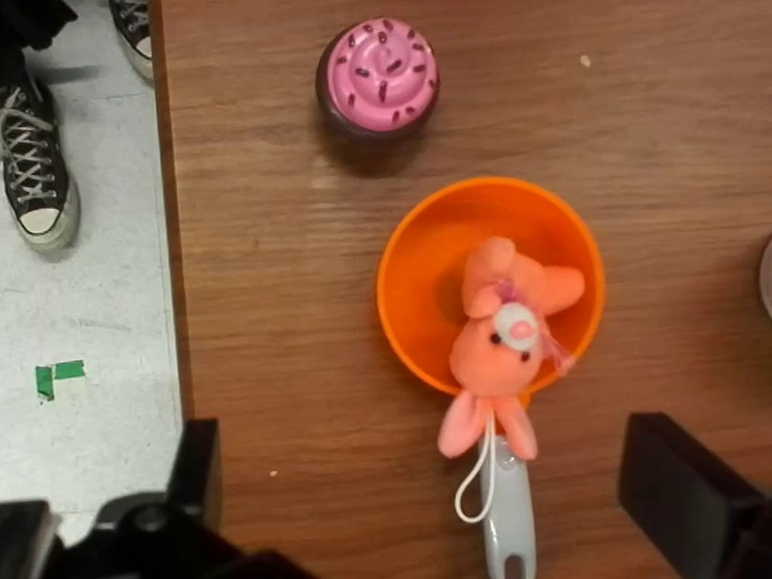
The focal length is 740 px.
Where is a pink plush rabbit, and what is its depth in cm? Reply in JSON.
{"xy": [494, 358], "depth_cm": 28.2}
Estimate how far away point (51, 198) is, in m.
1.014
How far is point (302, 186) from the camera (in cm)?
32.8
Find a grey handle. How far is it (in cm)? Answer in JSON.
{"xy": [512, 524], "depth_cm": 29.3}
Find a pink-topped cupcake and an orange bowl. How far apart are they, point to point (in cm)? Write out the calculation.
Pink-topped cupcake: at (382, 75), depth ~ 28.2 cm
Orange bowl: at (423, 283), depth ~ 32.0 cm
Difference in the image plane ~ 7.9 cm
Depth difference = 32.0 - 28.2 = 3.8 cm
Total distance = sqrt(difference in the image plane**2 + depth difference**2) = sqrt(7.9**2 + 3.8**2) = 8.8 cm
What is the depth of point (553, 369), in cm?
30.5
